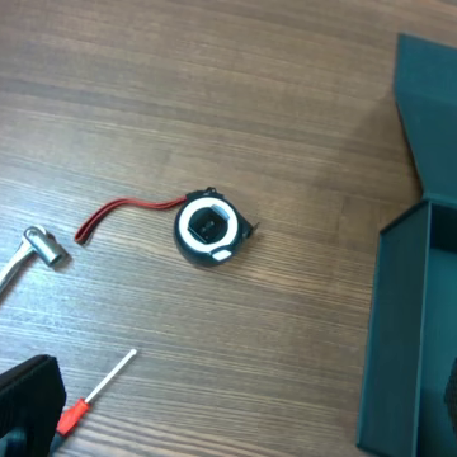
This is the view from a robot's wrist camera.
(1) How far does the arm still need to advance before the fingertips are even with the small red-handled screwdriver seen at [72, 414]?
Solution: The remaining forward travel before the fingers are even with the small red-handled screwdriver seen at [72, 414] is 129 mm.
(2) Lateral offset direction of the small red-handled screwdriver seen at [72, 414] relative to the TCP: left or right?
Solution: Relative to the end effector, the small red-handled screwdriver seen at [72, 414] falls on the left.
